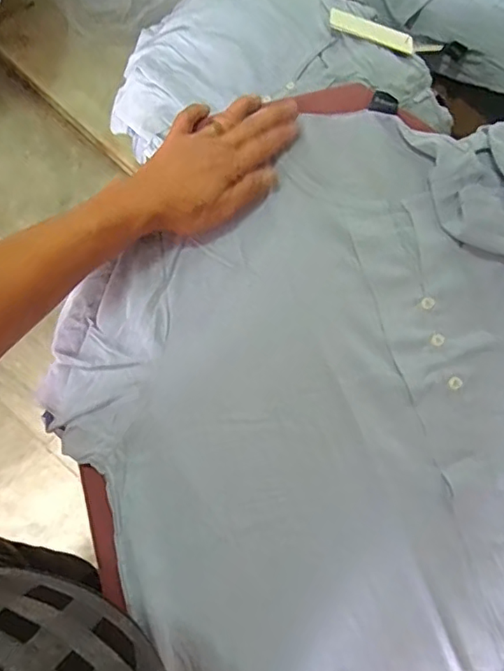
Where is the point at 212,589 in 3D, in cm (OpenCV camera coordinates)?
(-2.8, 18.3, 39.8)

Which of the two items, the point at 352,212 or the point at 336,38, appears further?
the point at 336,38

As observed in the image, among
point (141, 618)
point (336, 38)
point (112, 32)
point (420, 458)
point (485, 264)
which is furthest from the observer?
point (112, 32)

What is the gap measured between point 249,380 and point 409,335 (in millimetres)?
137

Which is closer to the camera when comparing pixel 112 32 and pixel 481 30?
pixel 481 30

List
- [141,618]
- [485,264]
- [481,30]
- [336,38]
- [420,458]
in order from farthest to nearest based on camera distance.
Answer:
[481,30]
[336,38]
[485,264]
[420,458]
[141,618]

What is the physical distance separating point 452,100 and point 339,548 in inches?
31.26

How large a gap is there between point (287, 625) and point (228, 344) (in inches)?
8.31

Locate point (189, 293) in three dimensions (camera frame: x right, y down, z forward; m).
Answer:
(-0.051, -0.034, 0.455)

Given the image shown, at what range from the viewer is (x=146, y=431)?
422 millimetres

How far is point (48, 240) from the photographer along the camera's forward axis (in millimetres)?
384

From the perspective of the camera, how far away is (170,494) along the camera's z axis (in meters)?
0.412

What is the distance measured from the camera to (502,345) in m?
0.450

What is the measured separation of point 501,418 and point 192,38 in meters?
0.641

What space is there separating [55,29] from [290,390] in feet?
4.800

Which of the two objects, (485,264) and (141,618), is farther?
(485,264)

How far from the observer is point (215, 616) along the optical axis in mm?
392

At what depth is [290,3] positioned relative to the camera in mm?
779

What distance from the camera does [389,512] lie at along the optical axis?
16.33 inches

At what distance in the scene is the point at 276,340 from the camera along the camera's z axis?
1.472 feet

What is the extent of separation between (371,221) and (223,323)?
15.9 cm

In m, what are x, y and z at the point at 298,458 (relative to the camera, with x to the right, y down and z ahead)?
(0.036, 0.095, 0.430)

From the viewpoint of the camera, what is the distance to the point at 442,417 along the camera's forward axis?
1.428 ft
